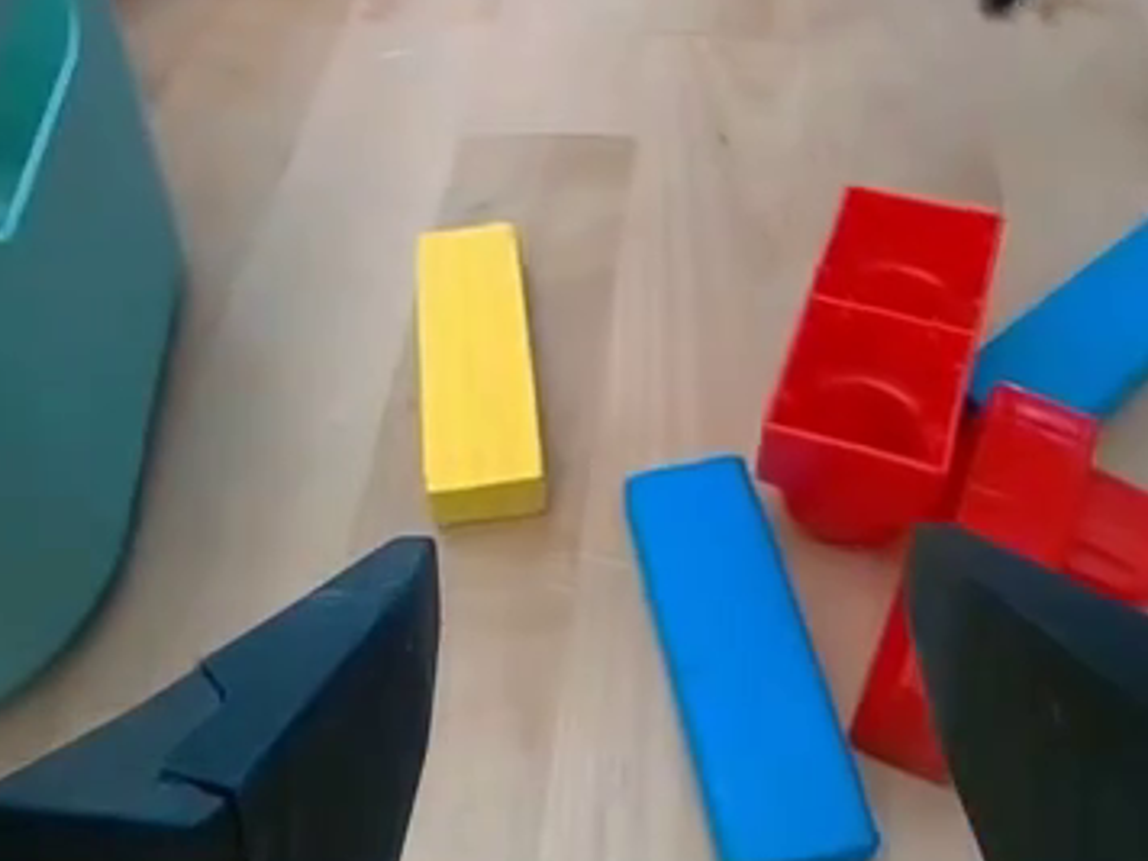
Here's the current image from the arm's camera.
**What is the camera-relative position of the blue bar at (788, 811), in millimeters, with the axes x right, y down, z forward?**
[36, 62, 165]

